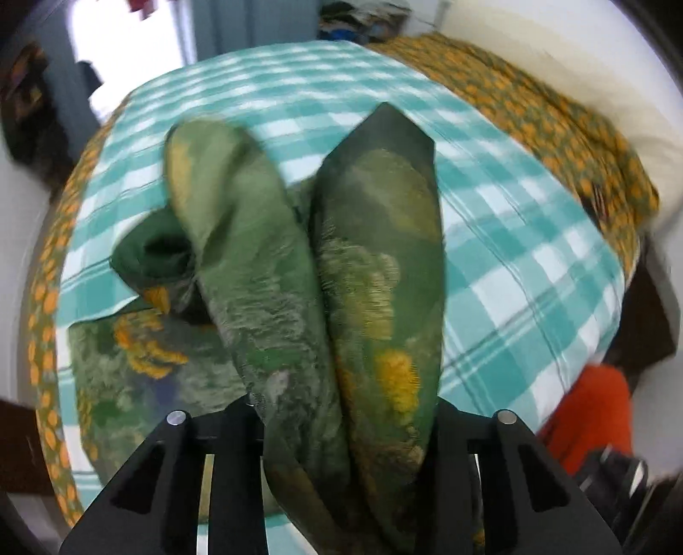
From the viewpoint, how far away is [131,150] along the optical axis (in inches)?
18.87

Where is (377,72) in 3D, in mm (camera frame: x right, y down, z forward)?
(142, -808, 783)

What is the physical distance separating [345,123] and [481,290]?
475 mm

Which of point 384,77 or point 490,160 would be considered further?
point 384,77

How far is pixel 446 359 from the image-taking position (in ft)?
0.955

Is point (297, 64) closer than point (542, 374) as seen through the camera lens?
No

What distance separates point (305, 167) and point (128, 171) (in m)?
0.449

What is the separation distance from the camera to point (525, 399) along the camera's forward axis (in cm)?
26.4

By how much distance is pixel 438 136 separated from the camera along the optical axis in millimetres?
559

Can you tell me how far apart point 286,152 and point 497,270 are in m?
0.437

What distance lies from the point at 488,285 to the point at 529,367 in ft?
0.455

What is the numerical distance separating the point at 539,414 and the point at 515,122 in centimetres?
90.4

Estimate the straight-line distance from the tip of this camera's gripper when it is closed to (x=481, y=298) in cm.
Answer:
28.5

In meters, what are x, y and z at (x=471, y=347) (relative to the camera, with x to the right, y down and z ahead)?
(0.166, 0.085, 0.299)

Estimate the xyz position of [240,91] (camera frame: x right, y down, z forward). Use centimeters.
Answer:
(-31.8, -60.0, 63.2)

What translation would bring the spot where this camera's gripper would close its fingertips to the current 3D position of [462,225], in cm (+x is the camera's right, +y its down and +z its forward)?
(20.9, -13.0, 28.0)

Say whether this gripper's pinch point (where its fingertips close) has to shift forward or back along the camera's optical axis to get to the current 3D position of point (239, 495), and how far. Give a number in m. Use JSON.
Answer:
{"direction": "back", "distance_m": 0.089}

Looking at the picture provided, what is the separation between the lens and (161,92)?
688 mm

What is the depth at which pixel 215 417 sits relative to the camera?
71 mm

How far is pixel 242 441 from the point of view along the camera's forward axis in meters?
0.061

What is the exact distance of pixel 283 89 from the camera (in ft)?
2.087

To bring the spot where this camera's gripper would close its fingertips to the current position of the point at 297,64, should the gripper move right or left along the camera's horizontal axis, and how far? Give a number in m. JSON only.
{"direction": "left", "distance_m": 0.175}

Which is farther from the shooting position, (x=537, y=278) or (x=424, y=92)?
(x=424, y=92)

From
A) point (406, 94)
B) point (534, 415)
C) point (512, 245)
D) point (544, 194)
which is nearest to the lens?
point (534, 415)

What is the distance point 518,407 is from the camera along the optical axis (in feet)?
0.851

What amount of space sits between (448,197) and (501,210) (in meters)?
0.124

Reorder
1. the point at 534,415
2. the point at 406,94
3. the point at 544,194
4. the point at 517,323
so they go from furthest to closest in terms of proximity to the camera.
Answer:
the point at 406,94 → the point at 544,194 → the point at 517,323 → the point at 534,415
